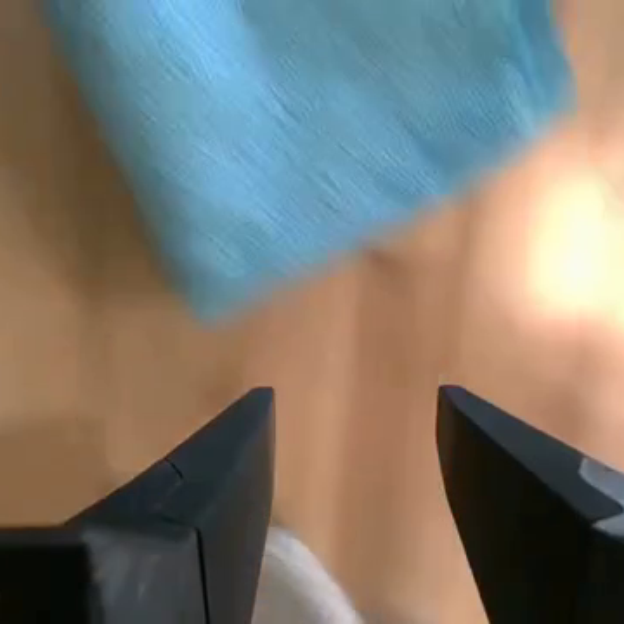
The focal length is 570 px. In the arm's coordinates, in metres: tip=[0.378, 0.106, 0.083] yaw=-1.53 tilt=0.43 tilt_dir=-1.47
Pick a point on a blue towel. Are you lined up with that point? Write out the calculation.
Blue towel: at (302, 113)
Where the gripper would land: (235, 294)
Offset right in the image ≈ 0.023 m
Offset up in the image ≈ 0.055 m
Image right, in the arm's axes = (cos(yaw), sin(yaw)) = (cos(-1.53), sin(-1.53)) = (0.041, -0.999)
Image up, in the arm's axes = (-sin(yaw), cos(yaw)) = (0.999, 0.041)
Move = offset right × image right + offset up × image up = 0.023 × (0.041, -0.999) + 0.055 × (0.999, 0.041) = (0.056, -0.021) m
Target = tip + move = (0.378, 0.106) + (0.056, -0.021) = (0.434, 0.085) m
Length of the move = √(0.056² + (-0.021)²) = 0.060 m
Lined up (within 0.02 m)? 0.060 ≥ 0.02, so no
